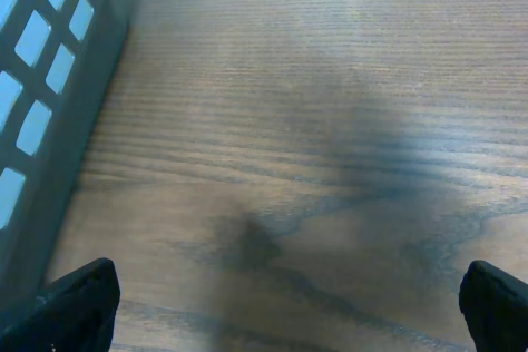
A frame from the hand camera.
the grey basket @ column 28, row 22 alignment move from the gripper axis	Left: 12 centimeters, up: 5 centimeters.
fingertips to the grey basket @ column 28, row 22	16 centimeters.
